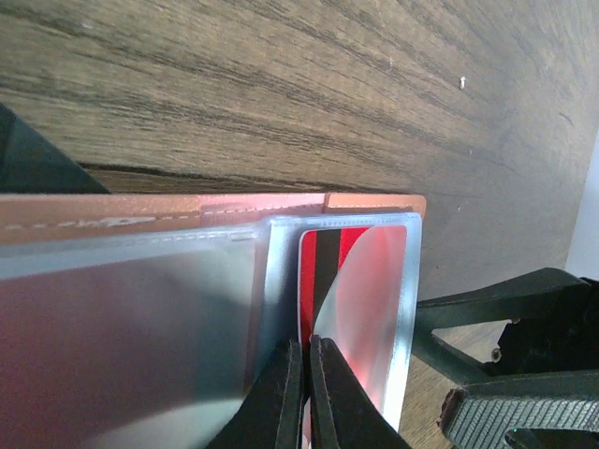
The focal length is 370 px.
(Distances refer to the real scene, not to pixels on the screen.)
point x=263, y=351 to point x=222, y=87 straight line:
6.0 cm
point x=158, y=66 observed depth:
6.5 cm
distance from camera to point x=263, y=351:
8.7 cm
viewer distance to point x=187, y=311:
7.1 cm
